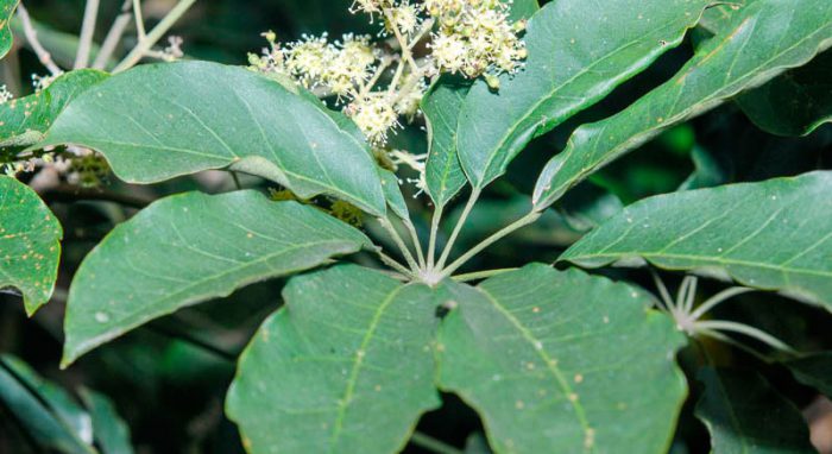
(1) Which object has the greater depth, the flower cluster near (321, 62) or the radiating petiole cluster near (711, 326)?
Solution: The farther one is the radiating petiole cluster.
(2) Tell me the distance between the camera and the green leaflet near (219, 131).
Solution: It's roughly 392 mm from the lens.
